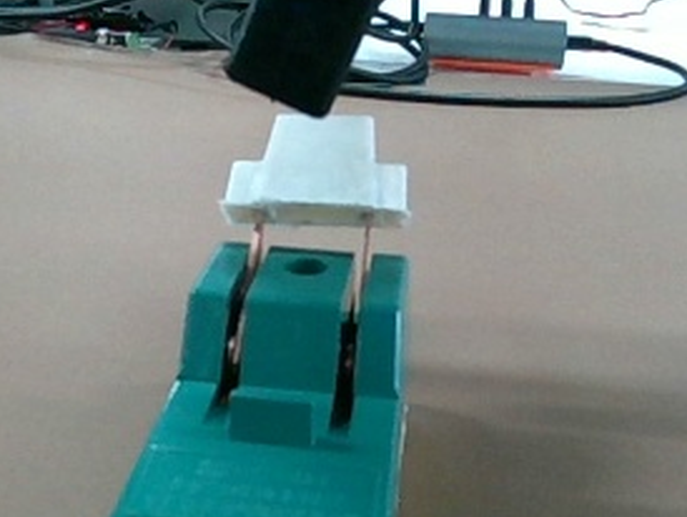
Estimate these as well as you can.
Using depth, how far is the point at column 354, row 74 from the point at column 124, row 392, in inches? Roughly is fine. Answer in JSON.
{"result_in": 14}
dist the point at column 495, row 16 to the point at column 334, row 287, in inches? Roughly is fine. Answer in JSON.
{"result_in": 20}
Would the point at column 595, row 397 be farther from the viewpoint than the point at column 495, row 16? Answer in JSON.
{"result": false}
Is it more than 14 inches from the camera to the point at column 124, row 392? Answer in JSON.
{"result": false}
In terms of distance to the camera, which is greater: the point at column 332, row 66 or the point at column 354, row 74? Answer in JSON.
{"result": "point at column 354, row 74"}
